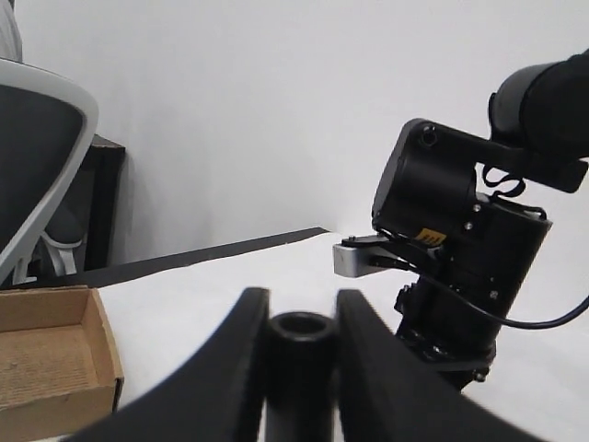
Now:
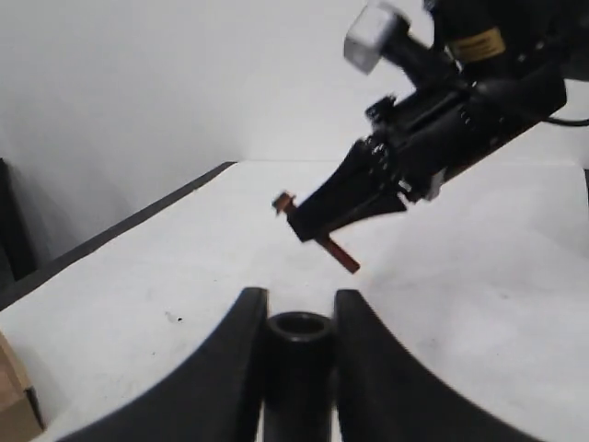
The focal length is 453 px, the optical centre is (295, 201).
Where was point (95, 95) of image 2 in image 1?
[229, 126]
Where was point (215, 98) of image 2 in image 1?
[334, 167]
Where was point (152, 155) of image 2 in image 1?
[254, 194]
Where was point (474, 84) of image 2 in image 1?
moved
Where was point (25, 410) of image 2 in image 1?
[108, 395]
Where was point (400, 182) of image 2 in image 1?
moved
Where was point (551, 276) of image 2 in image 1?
out of view
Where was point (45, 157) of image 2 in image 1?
[161, 160]
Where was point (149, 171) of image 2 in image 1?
[245, 207]
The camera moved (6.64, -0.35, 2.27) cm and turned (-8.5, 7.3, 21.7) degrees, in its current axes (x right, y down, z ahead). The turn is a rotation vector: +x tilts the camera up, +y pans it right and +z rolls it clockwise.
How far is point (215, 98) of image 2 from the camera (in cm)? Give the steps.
Same point in image 1: (334, 167)
Lens distortion: small
Without the rotation = (334, 167) rotated by (8.5, -7.3, -21.7) degrees = (249, 98)
Shift in x = 249 − 215 = 34 px
Pixels from centre = 249 − 295 = -46 px
Depth = (focal length × move right − pixels from centre × move ahead) / shift = (453 × 6.64 − (-46) × 2.27) / 34 = (3007.92 − (-104.42)) / 34 = 3112.34 / 34 = 91.5 cm
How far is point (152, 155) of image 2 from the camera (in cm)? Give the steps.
Same point in image 1: (254, 194)
Lens distortion: small
Without the rotation = (254, 194) rotated by (8.5, -7.3, -21.7) degrees = (183, 154)
Shift in x = 183 − 152 = 31 px
Pixels from centre = 183 − 295 = -112 px
Depth = (focal length × move right − pixels from centre × move ahead) / shift = (453 × 6.64 − (-112) × 2.27) / 31 = (3007.92 − (-254.24)) / 31 = 3262.16 / 31 = 105.2 cm
